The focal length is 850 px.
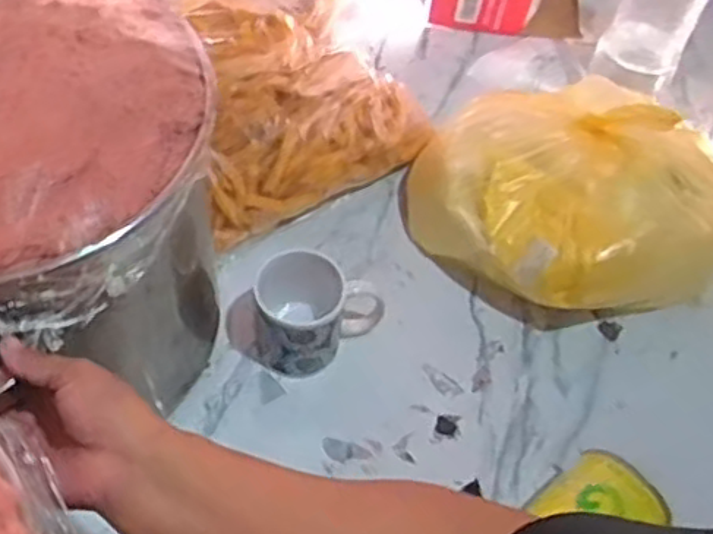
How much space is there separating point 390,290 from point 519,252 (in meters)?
0.134

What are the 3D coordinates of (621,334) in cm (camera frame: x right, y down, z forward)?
(25.8, 6.5, 83.7)

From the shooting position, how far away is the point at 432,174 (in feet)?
2.717

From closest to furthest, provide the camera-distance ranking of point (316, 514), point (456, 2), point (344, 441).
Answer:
point (316, 514), point (344, 441), point (456, 2)

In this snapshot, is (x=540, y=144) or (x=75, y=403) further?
(x=540, y=144)

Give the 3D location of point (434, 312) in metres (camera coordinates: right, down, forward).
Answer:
(0.077, 0.045, 0.846)

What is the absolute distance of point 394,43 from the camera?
1.071 metres

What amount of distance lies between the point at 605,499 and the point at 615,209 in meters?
0.260

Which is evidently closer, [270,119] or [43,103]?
[43,103]

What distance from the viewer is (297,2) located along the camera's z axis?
93.2cm

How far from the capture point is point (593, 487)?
658 millimetres

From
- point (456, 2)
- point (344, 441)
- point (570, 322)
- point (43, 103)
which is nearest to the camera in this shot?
point (43, 103)

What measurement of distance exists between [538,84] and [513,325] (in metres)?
0.327

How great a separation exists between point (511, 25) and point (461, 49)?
75 mm

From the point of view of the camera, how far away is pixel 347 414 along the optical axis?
2.517ft

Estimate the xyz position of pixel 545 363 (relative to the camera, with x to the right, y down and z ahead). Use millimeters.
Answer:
(182, 93, 828)

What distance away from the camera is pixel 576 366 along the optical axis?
82.3 centimetres

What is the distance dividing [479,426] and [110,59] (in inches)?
18.34

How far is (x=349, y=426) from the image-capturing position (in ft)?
2.498

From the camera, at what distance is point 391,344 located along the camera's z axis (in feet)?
2.667

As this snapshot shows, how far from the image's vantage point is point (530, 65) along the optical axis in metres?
1.025

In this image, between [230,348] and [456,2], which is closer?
[230,348]

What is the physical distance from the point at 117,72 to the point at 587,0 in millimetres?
786
